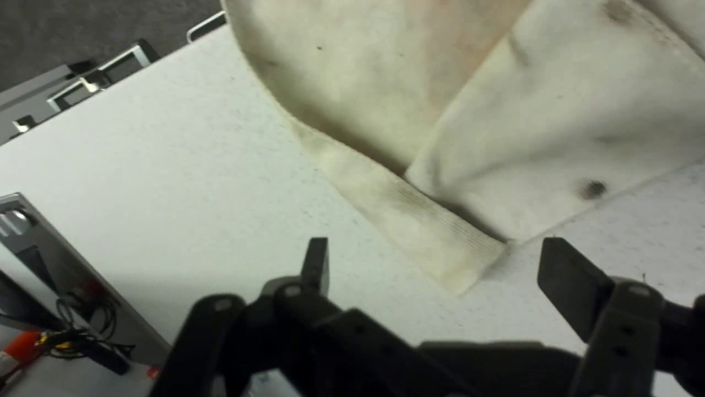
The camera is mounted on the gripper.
Prompt: How far away does the cloth near (x=468, y=118) sit from the point where this was shot?
Response: Roughly 9.6 inches

Prompt: Please tell me the depth of the tabletop near (x=193, y=193) as seen from the camera.
Response: Roughly 17.0 inches

Prompt: Check: the spot at pixel (x=175, y=126) nearer than 9.6 inches to camera?
Response: No

Prompt: distance the spot at pixel (x=411, y=95) and the cloth near (x=468, y=118)
Response: Roughly 1.5 inches

Prompt: What depth would a depth sensor at the camera report for the spot at pixel (x=381, y=298)?
Response: Roughly 16.1 inches

Prompt: please estimate depth for the spot at pixel (x=411, y=95)
Response: Roughly 9.9 inches

